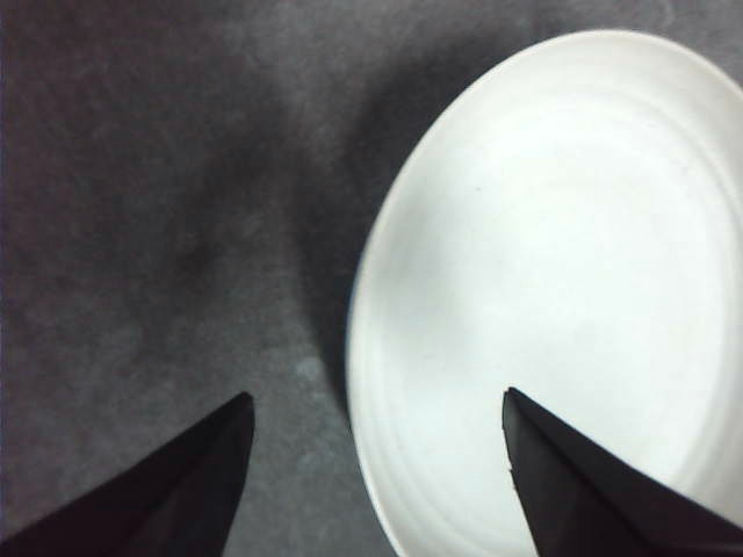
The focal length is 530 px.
**Question:** In a straight line, how far is the white plate seen at (x=553, y=252) from the fingertips (metres)?
**Answer:** About 0.111 metres

